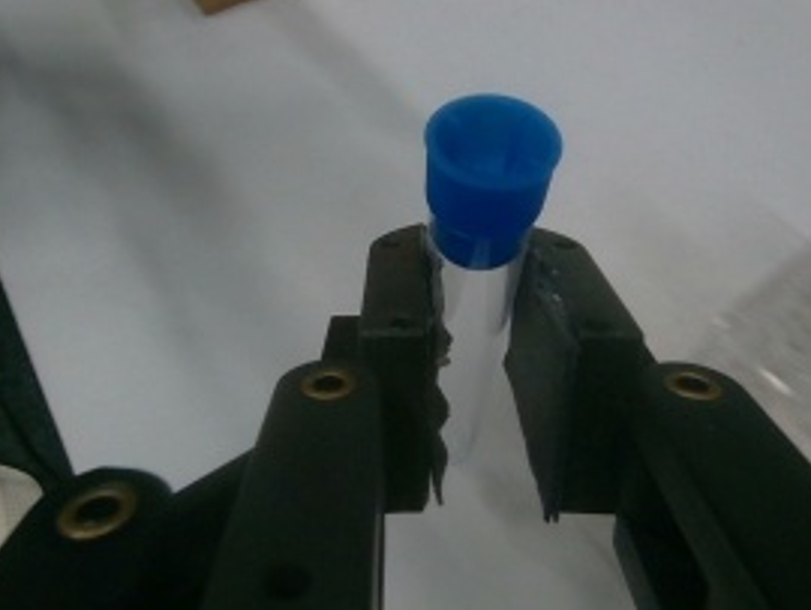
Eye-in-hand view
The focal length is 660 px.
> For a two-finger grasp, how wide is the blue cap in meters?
roughly 0.012 meters
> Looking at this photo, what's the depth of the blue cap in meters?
roughly 0.066 meters
